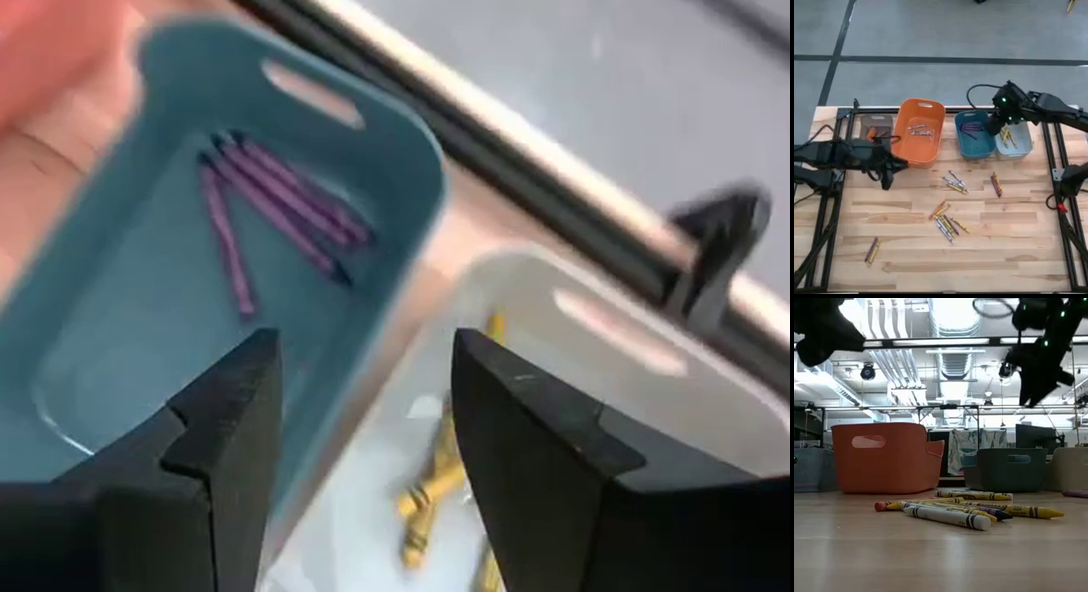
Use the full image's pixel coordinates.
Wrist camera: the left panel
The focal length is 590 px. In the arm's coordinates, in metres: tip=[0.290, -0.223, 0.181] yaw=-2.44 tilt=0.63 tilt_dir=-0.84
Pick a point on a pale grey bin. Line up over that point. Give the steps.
Pale grey bin: pixel (616, 375)
Where the gripper would land: (353, 403)
Gap right in the picture ≈ 0.120 m
Gap up in the picture ≈ 0.011 m
Picture right, in the arm's axes = (cos(yaw), sin(yaw)) = (cos(-2.44), sin(-2.44)) = (-0.764, -0.645)
Picture up, in the arm's axes = (-sin(yaw), cos(yaw)) = (0.645, -0.764)
Move = gap right * picture right + gap up * picture up = 0.120 * (-0.764, -0.645) + 0.011 * (0.645, -0.764) = (-0.085, -0.086) m
New position = tip + move = (0.290, -0.223) + (-0.085, -0.086) = (0.205, -0.309) m
Distance to move = sqrt((-0.085)^2 + (-0.086)^2) = 0.121 m
Already lined up (within 0.02 m)? 0.121 >= 0.02, so no
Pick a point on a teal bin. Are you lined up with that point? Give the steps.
Teal bin: pixel (109, 375)
Where the gripper would land: (353, 403)
Gap right in the picture ≈ -0.117 m
Gap up in the picture ≈ 0.012 m
Picture right, in the arm's axes = (cos(yaw), sin(yaw)) = (cos(-2.44), sin(-2.44)) = (-0.764, -0.645)
Picture up, in the arm's axes = (-sin(yaw), cos(yaw)) = (0.645, -0.764)
Move = gap right * picture right + gap up * picture up = -0.117 * (-0.764, -0.645) + 0.012 * (0.645, -0.764) = (0.097, 0.066) m
New position = tip + move = (0.290, -0.223) + (0.097, 0.066) = (0.387, -0.157) m
Distance to move = sqrt(0.097^2 + 0.066^2) = 0.117 m
Lined up (within 0.02 m)? 0.117 >= 0.02, so no
